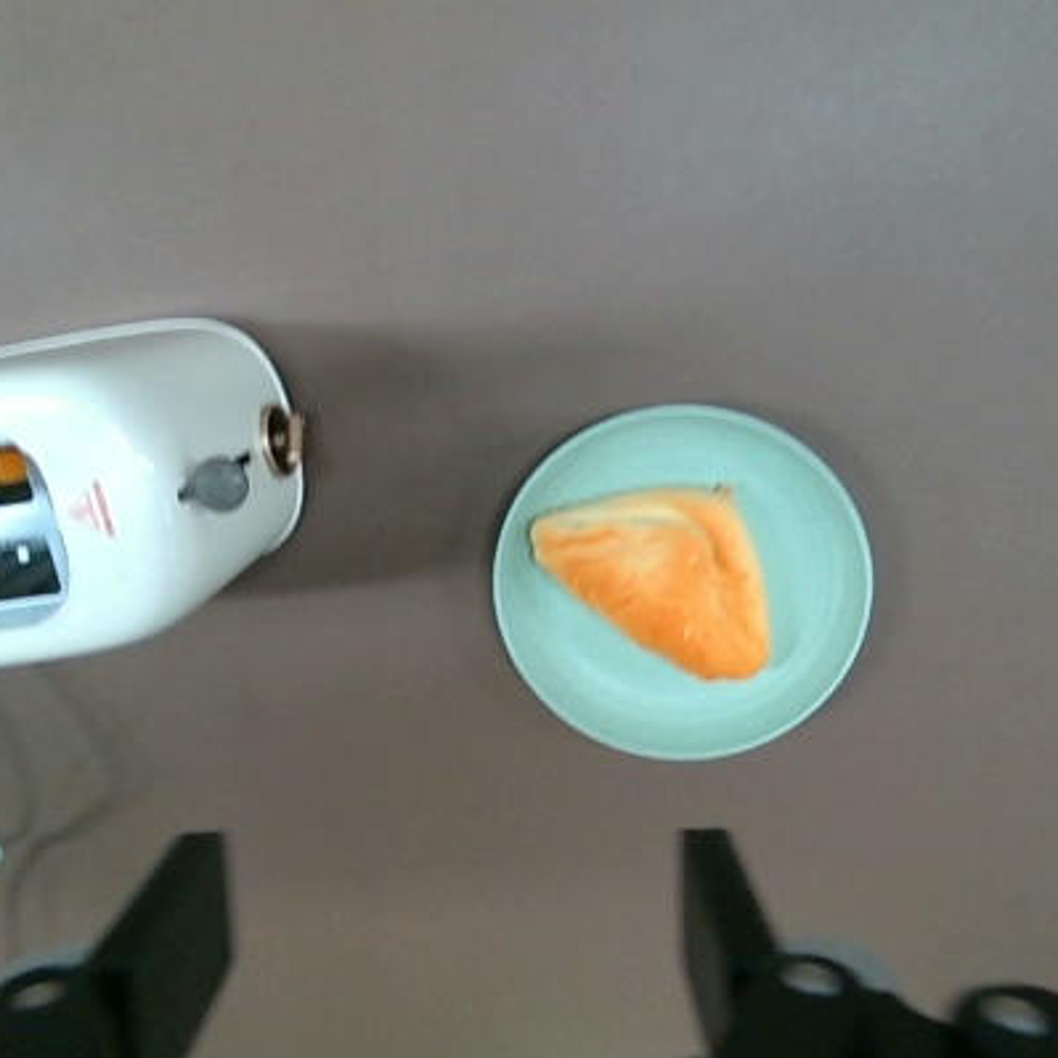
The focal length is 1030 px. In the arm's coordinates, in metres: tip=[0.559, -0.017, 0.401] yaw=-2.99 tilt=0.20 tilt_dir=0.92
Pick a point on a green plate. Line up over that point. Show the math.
Green plate: pixel (611, 688)
Going straight down, the gripper lands at: (620, 387)
Offset right in the image ≈ -0.005 m
Offset up in the image ≈ -0.170 m
Image right, in the arm's axes = (cos(yaw), sin(yaw)) = (cos(-2.99), sin(-2.99)) = (-0.989, -0.151)
Image up, in the arm's axes = (-sin(yaw), cos(yaw)) = (0.151, -0.989)
Move = offset right × image right + offset up × image up = -0.005 × (-0.989, -0.151) + (-0.170) × (0.151, -0.989) = (-0.021, 0.169) m
Goal = tip + move = (0.559, -0.017) + (-0.021, 0.169) = (0.538, 0.152) m
Length of the move = √((-0.021)² + 0.169²) = 0.170 m
Lined up before moving (within 0.02 m)? 0.170 ≥ 0.02, so no
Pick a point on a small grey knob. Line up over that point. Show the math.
Small grey knob: pixel (216, 486)
Going straight down, the gripper lands at: (620, 387)
Offset right in the image ≈ -0.161 m
Offset up in the image ≈ -0.016 m
Image right, in the arm's axes = (cos(yaw), sin(yaw)) = (cos(-2.99), sin(-2.99)) = (-0.989, -0.151)
Image up, in the arm's axes = (-sin(yaw), cos(yaw)) = (0.151, -0.989)
Move = offset right × image right + offset up × image up = -0.161 × (-0.989, -0.151) + (-0.016) × (0.151, -0.989) = (0.157, 0.040) m
Goal = tip + move = (0.559, -0.017) + (0.157, 0.040) = (0.716, 0.023) m
Length of the move = √(0.157² + 0.040²) = 0.162 m
Lined up before moving (within 0.02 m)? 0.162 ≥ 0.02, so no
